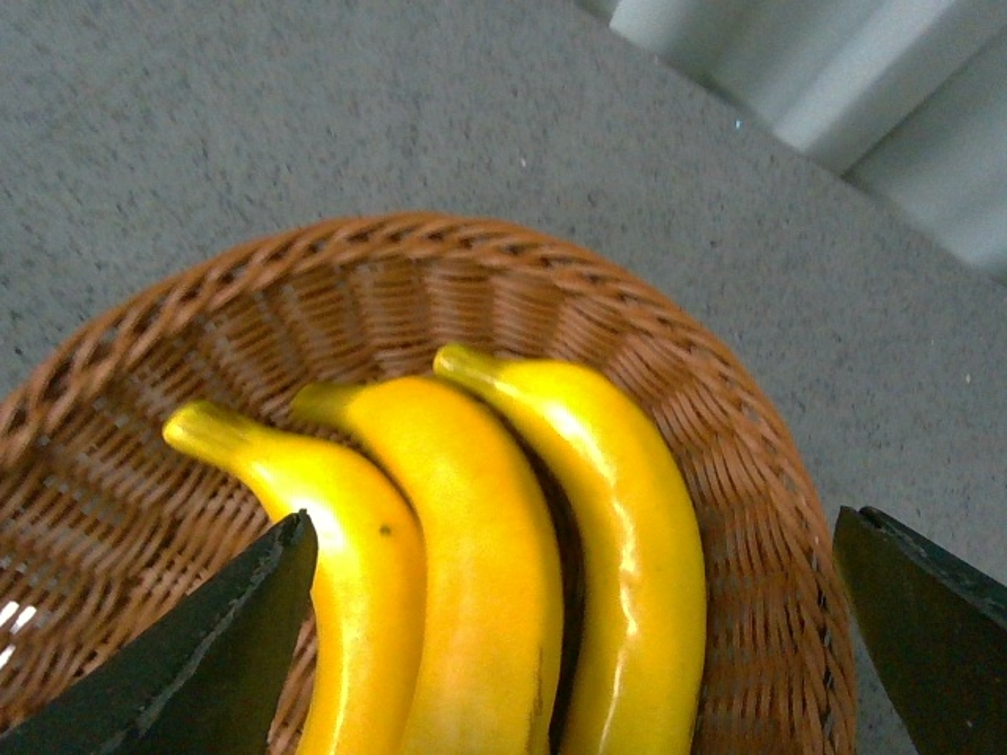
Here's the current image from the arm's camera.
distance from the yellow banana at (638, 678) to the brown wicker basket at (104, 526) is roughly 17 cm
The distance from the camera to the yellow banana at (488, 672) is 16 cm.
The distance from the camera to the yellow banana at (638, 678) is 19 cm.
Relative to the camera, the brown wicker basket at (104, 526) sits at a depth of 19 cm.
